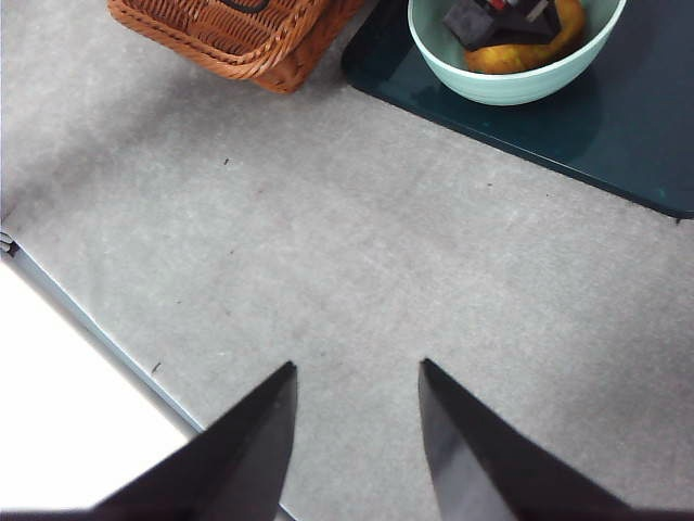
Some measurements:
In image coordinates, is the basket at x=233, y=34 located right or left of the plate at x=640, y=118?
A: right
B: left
B
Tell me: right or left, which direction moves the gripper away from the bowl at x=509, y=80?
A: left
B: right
A
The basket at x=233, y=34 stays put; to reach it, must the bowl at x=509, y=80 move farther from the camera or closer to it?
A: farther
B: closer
A
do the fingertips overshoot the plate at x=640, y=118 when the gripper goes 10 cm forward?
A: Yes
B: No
B
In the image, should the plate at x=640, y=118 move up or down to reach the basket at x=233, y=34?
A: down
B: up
B
